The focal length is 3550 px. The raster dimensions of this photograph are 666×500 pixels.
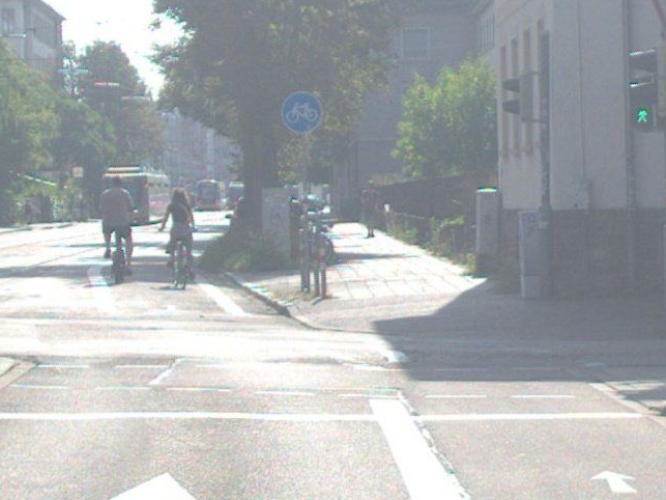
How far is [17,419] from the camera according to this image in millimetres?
24274

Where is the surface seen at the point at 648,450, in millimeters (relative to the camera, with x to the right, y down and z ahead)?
(1906, 1201, 21390)

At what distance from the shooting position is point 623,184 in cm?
4335

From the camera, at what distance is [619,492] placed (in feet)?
59.9

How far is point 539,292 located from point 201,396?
19670mm

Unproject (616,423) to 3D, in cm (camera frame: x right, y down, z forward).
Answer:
(193, 117, 2415)

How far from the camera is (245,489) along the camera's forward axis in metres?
18.5

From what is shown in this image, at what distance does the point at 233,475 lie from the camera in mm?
19497

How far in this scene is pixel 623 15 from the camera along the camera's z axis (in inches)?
1707

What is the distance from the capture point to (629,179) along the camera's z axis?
4340 cm

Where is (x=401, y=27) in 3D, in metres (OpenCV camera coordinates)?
(1.53, -4.93, 79.48)

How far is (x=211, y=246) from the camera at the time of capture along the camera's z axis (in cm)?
5776

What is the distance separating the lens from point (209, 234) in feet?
190
